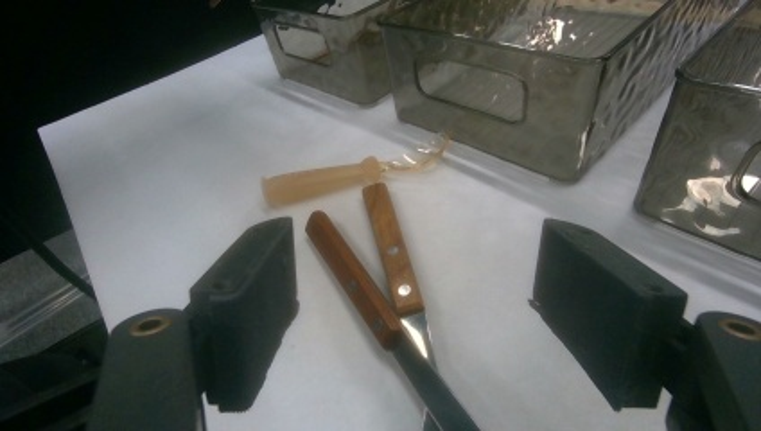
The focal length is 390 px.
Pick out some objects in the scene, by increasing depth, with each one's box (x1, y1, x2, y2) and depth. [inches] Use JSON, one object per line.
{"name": "clear gray plastic bin", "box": [635, 0, 761, 259], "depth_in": 6.6}
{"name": "wooden handle knife", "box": [305, 212, 402, 350], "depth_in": 7.1}
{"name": "wooden handle knife", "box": [363, 183, 424, 316], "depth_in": 7.2}
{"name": "clear gray plastic bin", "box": [380, 0, 745, 181], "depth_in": 7.9}
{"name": "beige handle tool", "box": [262, 156, 382, 207], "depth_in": 10.2}
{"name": "clear gray plastic bin", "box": [251, 0, 389, 104], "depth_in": 12.4}

